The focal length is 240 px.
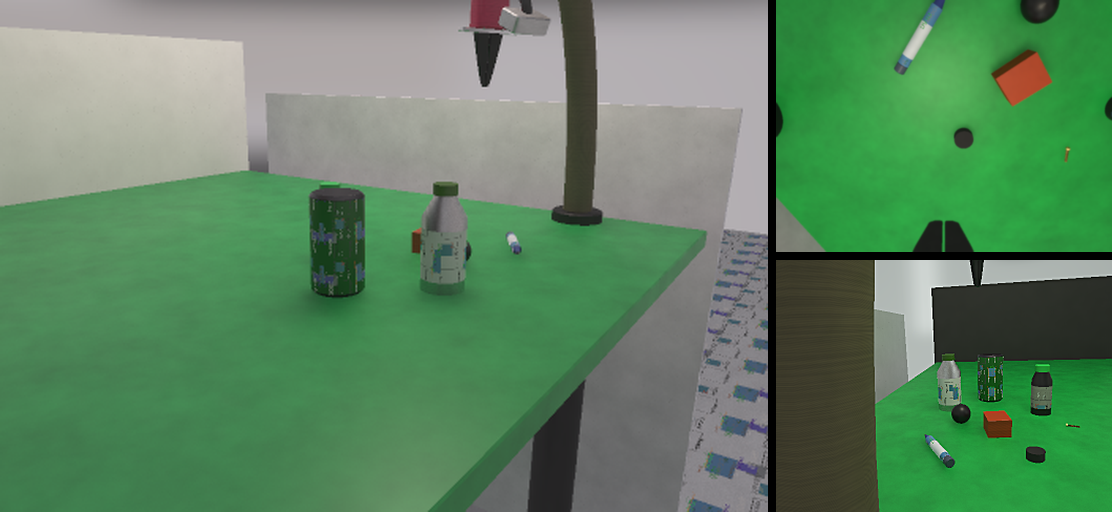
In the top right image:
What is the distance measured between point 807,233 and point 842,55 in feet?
1.43

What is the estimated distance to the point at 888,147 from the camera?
0.35 meters

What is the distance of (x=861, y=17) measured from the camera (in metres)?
0.29

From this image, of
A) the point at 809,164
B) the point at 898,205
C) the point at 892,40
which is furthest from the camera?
the point at 898,205

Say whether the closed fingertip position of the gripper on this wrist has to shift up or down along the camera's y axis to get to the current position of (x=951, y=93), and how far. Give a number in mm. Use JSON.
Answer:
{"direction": "up", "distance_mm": 81}

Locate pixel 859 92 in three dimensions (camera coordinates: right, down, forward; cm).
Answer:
(-11.0, -4.4, 32.0)

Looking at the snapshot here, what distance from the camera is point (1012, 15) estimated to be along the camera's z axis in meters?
0.29

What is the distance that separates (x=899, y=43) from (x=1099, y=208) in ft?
1.32

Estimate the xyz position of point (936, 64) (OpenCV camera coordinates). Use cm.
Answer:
(-1.0, -7.8, 30.7)

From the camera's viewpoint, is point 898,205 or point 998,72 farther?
point 898,205

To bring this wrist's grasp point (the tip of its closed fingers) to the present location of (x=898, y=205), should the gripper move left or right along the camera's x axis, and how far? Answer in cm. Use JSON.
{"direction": "left", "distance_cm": 7.3}

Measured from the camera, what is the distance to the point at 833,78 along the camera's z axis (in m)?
0.31

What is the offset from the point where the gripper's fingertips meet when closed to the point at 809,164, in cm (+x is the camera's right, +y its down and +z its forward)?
(-19.8, 1.8, 26.6)

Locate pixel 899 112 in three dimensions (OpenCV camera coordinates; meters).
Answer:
(-0.060, -0.018, 0.332)

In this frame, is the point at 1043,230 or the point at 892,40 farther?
the point at 1043,230

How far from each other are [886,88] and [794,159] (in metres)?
0.18

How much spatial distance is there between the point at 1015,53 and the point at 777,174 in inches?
14.99

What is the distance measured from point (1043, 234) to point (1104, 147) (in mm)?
178

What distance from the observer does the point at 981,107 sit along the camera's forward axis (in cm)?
33.0

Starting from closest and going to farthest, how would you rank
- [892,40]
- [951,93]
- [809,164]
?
[892,40], [951,93], [809,164]

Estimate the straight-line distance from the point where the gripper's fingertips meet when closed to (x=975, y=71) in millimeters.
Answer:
245

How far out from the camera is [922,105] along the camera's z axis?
32.9cm

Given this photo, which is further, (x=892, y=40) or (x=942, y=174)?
(x=942, y=174)

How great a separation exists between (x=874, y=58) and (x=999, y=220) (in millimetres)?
320

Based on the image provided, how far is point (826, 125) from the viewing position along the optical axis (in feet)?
1.11

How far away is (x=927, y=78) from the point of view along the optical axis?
31.5 cm

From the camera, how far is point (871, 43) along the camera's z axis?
297 mm
